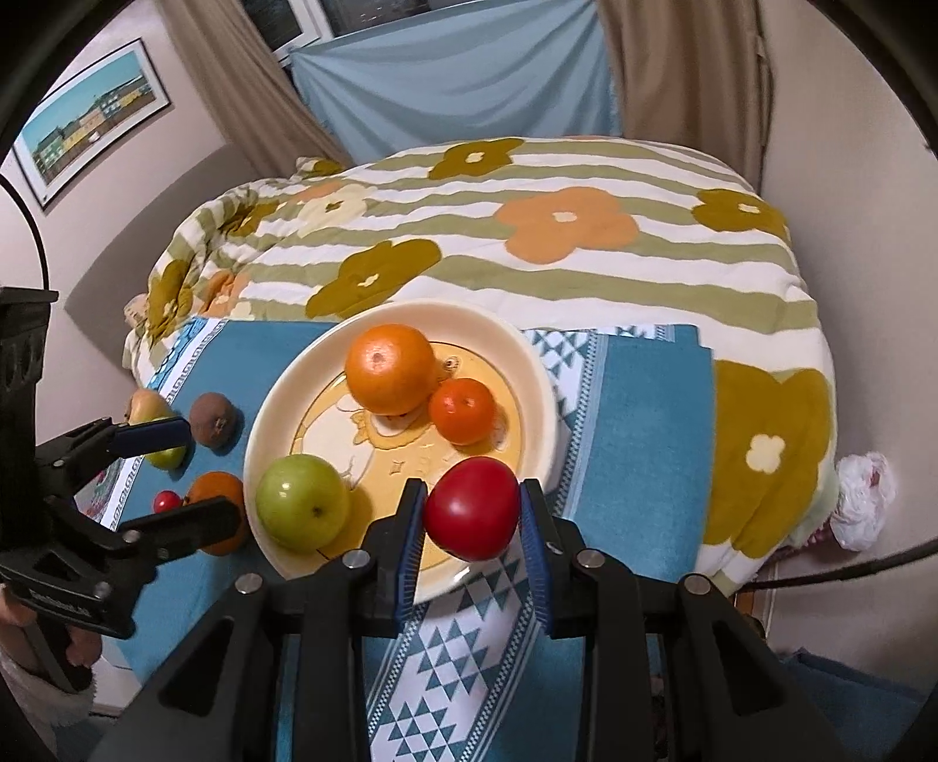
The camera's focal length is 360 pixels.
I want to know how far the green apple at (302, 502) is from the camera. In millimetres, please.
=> Looking through the camera, the green apple at (302, 502) is about 159mm away.
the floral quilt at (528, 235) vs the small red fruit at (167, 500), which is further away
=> Comparing the small red fruit at (167, 500) and the floral quilt at (528, 235), the more distant object is the floral quilt.
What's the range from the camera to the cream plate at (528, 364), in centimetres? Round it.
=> The depth of the cream plate at (528, 364) is 20cm.
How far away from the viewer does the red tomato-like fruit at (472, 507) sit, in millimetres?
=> In camera coordinates, the red tomato-like fruit at (472, 507) has a depth of 104mm.
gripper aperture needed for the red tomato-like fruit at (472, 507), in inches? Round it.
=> In reality, the red tomato-like fruit at (472, 507) is 1in wide.
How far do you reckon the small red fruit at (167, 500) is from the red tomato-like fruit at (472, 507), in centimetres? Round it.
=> As the crow flies, the small red fruit at (167, 500) to the red tomato-like fruit at (472, 507) is 30cm.
